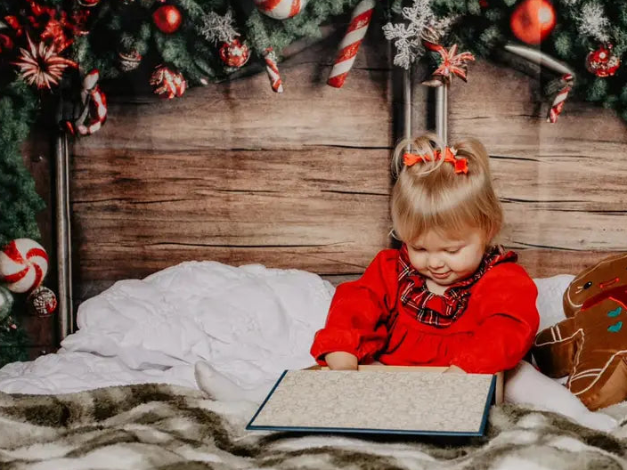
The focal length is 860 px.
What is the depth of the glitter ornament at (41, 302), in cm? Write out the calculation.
Endpoints: (43, 285), (43, 316)
True size ≈ 9.3 cm
Size in pixels = 316 - 285 = 31 px
Depth = focal length * true size / size in pixels = 860 * 9.3 / 31 = 258.0 cm
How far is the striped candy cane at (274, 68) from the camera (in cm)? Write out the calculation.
Endpoints: (268, 48), (278, 93)
True size ≈ 13.1 cm
Size in pixels = sqrt((278 - 268)^2 + (93 - 48)^2) = 46 px
Depth = focal length * true size / size in pixels = 860 * 13.1 / 46 = 244.9 cm
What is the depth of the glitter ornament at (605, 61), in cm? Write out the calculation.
Endpoints: (585, 61), (620, 61)
True size ≈ 9.9 cm
Size in pixels = 620 - 585 = 35 px
Depth = focal length * true size / size in pixels = 860 * 9.9 / 35 = 243.3 cm
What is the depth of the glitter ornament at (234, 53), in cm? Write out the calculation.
Endpoints: (218, 53), (250, 53)
True size ≈ 9.0 cm
Size in pixels = 250 - 218 = 32 px
Depth = focal length * true size / size in pixels = 860 * 9.0 / 32 = 241.9 cm
